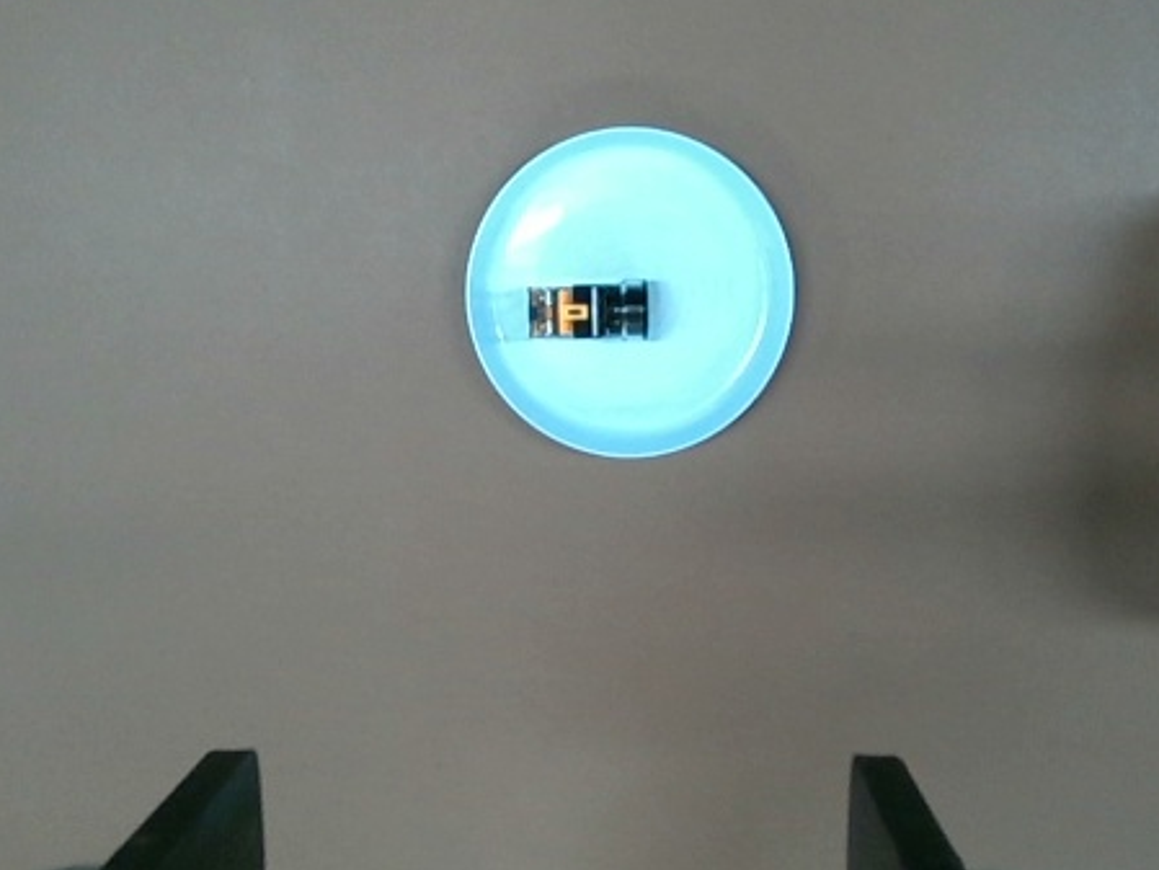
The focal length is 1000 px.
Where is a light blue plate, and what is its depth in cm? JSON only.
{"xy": [618, 202], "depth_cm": 57.0}
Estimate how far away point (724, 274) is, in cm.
57.4
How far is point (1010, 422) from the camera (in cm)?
58.8
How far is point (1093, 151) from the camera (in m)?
0.560
